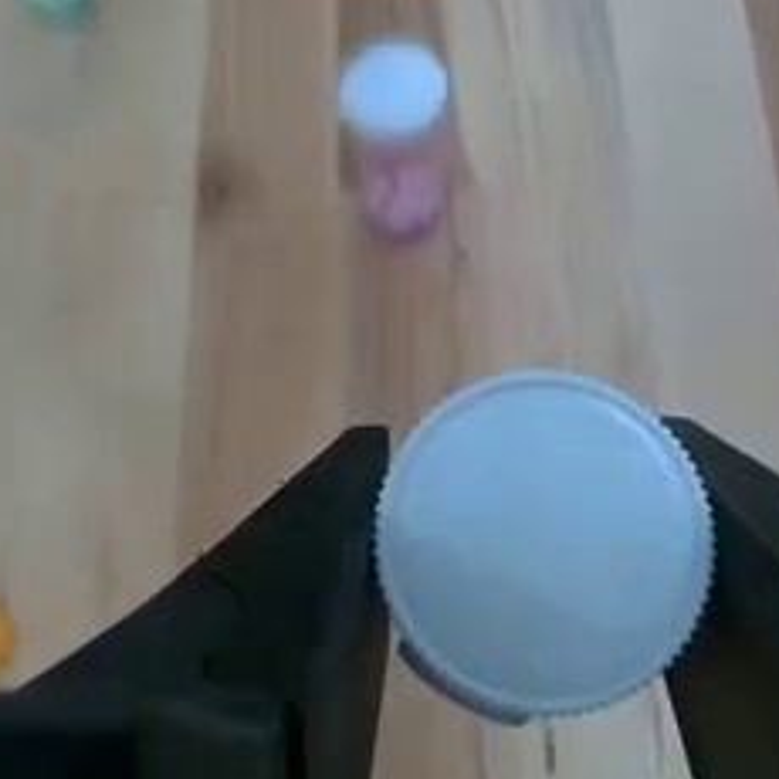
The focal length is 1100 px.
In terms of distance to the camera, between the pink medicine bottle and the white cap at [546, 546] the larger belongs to the pink medicine bottle.
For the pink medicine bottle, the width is 2.5 cm.
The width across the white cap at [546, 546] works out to 2.6 cm.
